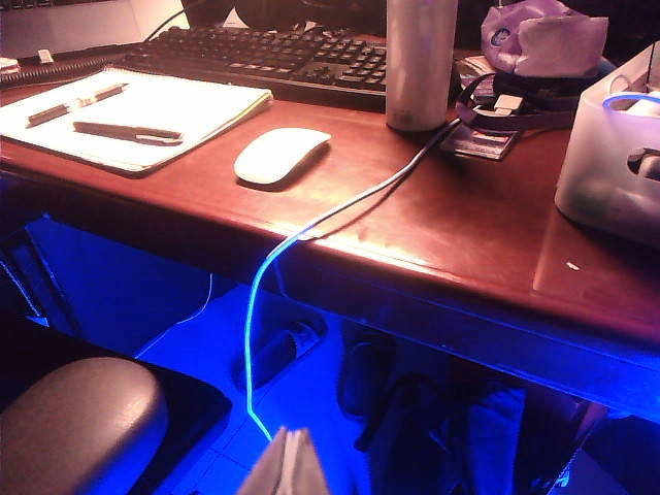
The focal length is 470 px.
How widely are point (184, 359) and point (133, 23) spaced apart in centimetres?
81.5

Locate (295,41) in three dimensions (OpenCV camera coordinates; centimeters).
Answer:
(-6.2, -29.4, 66.7)

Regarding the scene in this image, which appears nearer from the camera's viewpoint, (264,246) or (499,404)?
(264,246)

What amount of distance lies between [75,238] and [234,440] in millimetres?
575

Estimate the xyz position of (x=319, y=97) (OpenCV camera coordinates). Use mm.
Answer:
(-24, -184, 571)

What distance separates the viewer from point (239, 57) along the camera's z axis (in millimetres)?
656

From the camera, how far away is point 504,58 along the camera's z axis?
0.555m

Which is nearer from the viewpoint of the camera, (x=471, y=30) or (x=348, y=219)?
(x=348, y=219)

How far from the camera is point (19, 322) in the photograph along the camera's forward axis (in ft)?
2.039

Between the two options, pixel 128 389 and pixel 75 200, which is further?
pixel 75 200

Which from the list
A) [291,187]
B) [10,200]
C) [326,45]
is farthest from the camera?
[326,45]

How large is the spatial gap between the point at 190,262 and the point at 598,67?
1.636 feet

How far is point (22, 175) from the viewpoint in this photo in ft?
1.560

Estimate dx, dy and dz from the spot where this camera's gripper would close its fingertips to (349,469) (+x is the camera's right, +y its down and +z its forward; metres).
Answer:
(0.031, 0.433, 0.907)

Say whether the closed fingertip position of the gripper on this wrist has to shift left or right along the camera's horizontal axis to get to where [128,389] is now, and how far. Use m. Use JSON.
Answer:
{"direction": "left", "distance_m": 0.130}

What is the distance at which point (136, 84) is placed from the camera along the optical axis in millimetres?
631

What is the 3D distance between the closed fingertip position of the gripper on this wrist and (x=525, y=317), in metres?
0.224

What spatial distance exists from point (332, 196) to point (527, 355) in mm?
194

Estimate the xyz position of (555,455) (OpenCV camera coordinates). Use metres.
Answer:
(0.335, 0.319, 0.727)

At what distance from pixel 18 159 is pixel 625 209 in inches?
21.69

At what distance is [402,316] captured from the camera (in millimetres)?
329

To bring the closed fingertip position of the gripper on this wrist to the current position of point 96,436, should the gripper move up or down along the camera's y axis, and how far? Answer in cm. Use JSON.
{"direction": "down", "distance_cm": 7.4}

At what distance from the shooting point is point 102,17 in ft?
2.647

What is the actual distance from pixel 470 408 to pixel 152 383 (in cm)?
54.8

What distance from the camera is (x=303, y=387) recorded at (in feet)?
3.856

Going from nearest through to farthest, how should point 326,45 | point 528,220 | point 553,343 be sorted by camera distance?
1. point 553,343
2. point 528,220
3. point 326,45

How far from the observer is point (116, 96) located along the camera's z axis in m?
0.594
